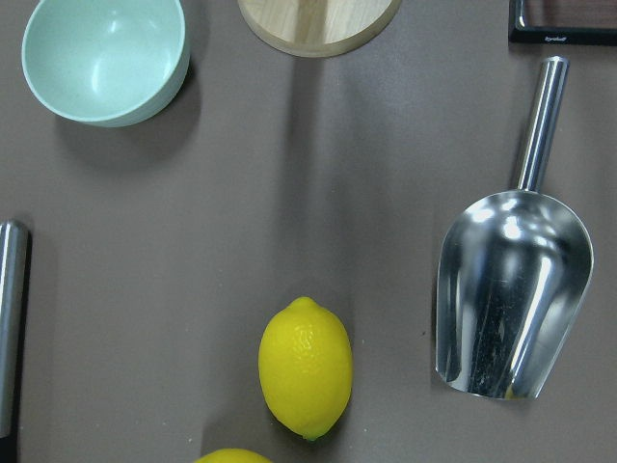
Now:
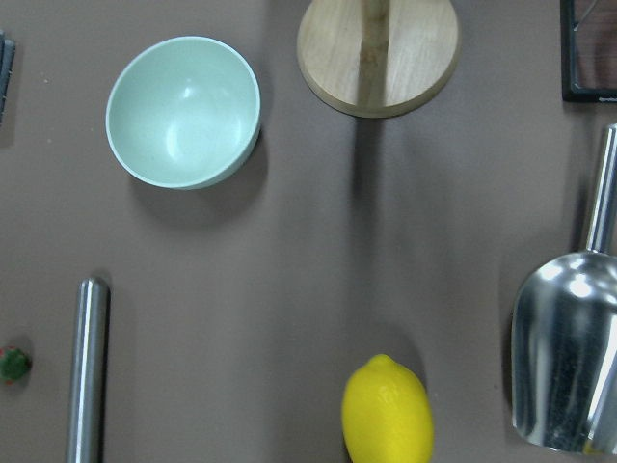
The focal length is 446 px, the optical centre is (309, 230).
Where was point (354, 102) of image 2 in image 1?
[291, 39]
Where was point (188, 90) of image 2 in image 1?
[115, 23]
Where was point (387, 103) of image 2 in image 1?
[325, 41]
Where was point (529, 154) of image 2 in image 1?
[471, 96]
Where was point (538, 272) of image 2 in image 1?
[468, 213]
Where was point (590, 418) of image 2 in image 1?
[514, 363]
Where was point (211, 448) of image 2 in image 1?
[132, 396]
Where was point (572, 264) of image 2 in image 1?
[504, 205]
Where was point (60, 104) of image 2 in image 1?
out of view
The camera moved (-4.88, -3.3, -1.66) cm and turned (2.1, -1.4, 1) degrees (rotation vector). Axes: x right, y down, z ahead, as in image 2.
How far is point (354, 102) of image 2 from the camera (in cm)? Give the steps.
In image 1: (291, 39)
Lens distortion: small
With the camera's turn undone = (291, 39) rotated by (-2.1, 1.4, -1) degrees = (299, 58)
Parallax in x = 299 - 354 = -55 px
Pixels from centre = 299 - 309 = -10 px
Depth = (focal length * move right - pixels from centre * move ahead) / parallax = (446 * (-4.88) - (-10) * (-1.66)) / (-55) = (-2176.48 - 16.6) / (-55) = -2193.08 / (-55) = 39.9 cm
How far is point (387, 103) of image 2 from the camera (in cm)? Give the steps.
In image 1: (325, 41)
Lens distortion: small
With the camera's turn undone = (325, 41) rotated by (-2.1, 1.4, -1) degrees = (332, 59)
Parallax in x = 332 - 387 = -55 px
Pixels from centre = 332 - 309 = 23 px
Depth = (focal length * move right - pixels from centre * move ahead) / parallax = (446 * (-4.88) - 23 * (-1.66)) / (-55) = (-2176.48 - (-38.18)) / (-55) = -2138.3 / (-55) = 38.9 cm
